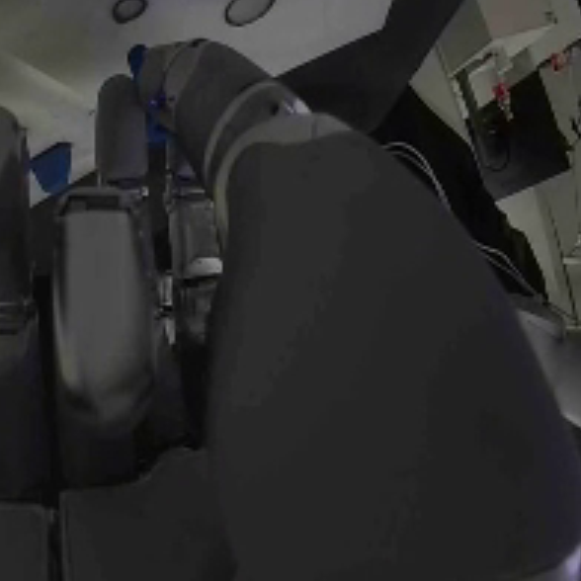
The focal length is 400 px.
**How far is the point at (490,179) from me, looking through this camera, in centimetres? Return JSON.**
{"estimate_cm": 155.1}

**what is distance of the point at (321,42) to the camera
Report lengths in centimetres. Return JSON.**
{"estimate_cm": 21.2}

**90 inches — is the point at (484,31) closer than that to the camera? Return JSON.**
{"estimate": true}

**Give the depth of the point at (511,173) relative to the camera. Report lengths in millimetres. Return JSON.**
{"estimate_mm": 1471}

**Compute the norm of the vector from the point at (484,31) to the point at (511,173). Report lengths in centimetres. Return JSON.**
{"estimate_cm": 49.5}

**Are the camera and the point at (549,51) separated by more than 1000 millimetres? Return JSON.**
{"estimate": true}

